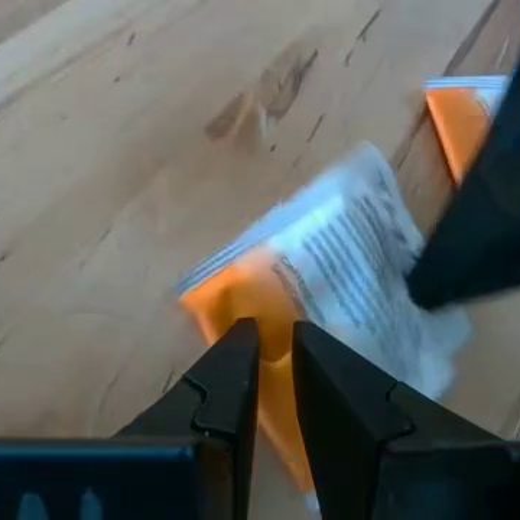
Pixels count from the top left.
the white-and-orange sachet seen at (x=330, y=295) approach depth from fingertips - 1.1 centimetres.
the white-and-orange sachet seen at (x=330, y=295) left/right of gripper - Right.
